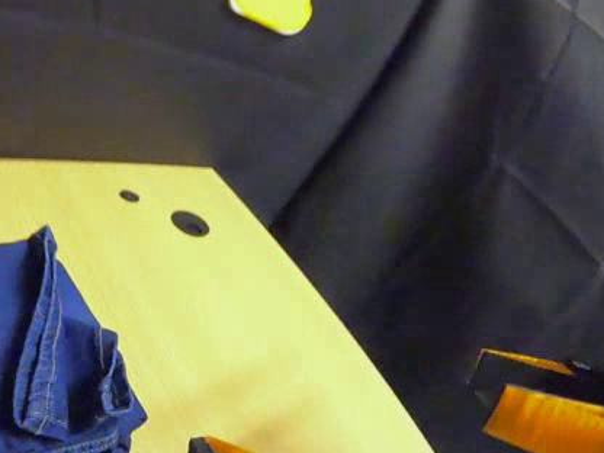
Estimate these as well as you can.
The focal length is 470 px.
Tell me how far into the scene point (273, 219) sits, measured from the camera. Tell me briefly.
The camera is separated from point (273, 219) by 35.5 in.

Estimate the camera's range to point (105, 76). Tell me briefly.
Point (105, 76) lies at roughly 16.7 in from the camera.

From where the camera is, is point (414, 32) the more distant one compared to point (445, 424)? (yes/no)
No

How much further from the camera does point (177, 150) appear to be than point (247, 52)? Tell me briefly.
The distance from the camera to point (177, 150) exceeds that to point (247, 52) by 3.1 in.

how far between point (177, 150) and point (247, 52)
Tell me briefly.
The 3D distance between point (177, 150) and point (247, 52) comes to 7.0 in.

camera to point (55, 112) distance pls
Tell me briefly.
From where the picture was taken, point (55, 112) is about 17.0 in away.

